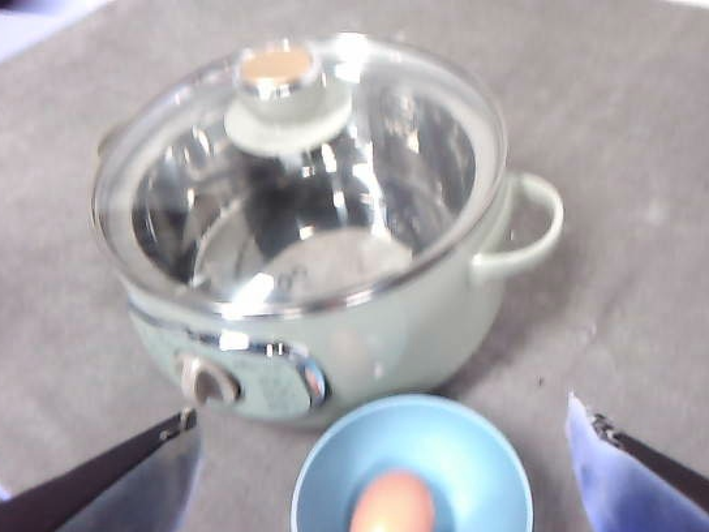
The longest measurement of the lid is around 238 millimeters.
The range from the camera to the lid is 449 millimeters.
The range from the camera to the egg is 307 millimeters.
